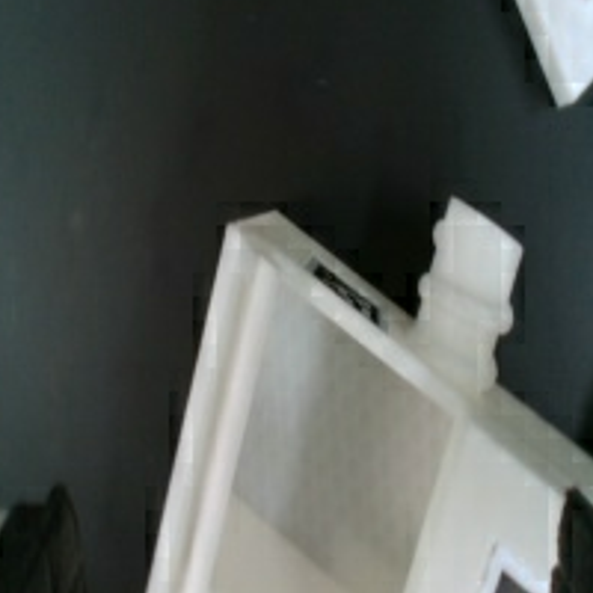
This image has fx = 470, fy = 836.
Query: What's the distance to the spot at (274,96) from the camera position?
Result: In camera coordinates, the spot at (274,96) has a depth of 167 millimetres.
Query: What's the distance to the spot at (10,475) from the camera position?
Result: In camera coordinates, the spot at (10,475) has a depth of 197 millimetres.
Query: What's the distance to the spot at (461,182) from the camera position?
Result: In camera coordinates, the spot at (461,182) has a depth of 160 millimetres.
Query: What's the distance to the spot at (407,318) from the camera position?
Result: In camera coordinates, the spot at (407,318) has a depth of 161 millimetres.
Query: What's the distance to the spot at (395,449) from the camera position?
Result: In camera coordinates, the spot at (395,449) has a depth of 169 millimetres.
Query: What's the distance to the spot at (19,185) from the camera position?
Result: In camera coordinates, the spot at (19,185) has a depth of 186 millimetres.
